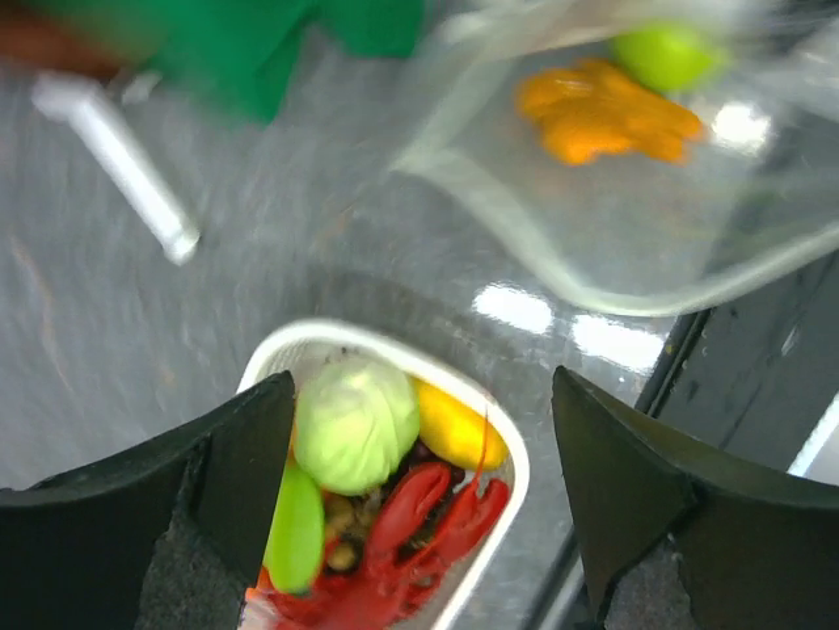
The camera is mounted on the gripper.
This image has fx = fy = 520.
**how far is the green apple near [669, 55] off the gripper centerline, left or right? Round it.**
right by 6 in

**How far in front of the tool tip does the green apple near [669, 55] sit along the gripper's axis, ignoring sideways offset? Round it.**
10 in

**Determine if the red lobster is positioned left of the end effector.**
yes

